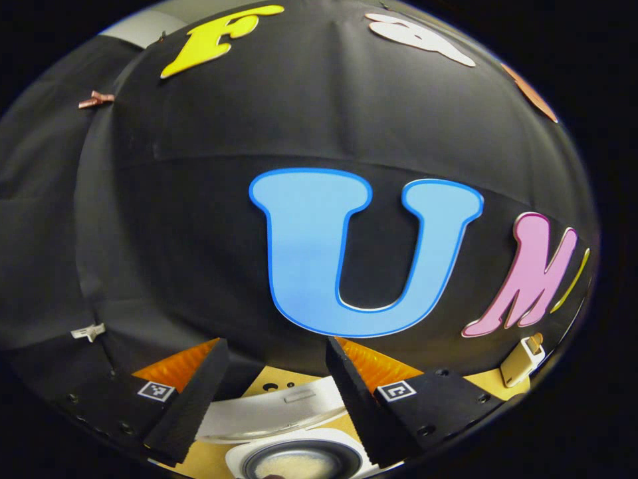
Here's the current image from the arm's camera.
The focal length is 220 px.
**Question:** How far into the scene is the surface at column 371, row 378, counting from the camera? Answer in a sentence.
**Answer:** In this image, the depth of the surface at column 371, row 378 is roughly 8.4 centimetres.

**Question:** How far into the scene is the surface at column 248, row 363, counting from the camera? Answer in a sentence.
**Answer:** In this image, the depth of the surface at column 248, row 363 is roughly 48.5 centimetres.

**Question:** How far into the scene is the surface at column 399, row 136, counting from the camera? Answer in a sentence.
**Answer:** In this image, the depth of the surface at column 399, row 136 is roughly 24.7 centimetres.

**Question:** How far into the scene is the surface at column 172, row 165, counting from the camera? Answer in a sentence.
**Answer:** In this image, the depth of the surface at column 172, row 165 is roughly 29.6 centimetres.

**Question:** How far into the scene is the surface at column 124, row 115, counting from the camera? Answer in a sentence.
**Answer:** In this image, the depth of the surface at column 124, row 115 is roughly 26.0 centimetres.

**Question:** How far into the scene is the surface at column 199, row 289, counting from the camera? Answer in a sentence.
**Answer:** In this image, the depth of the surface at column 199, row 289 is roughly 37.9 centimetres.

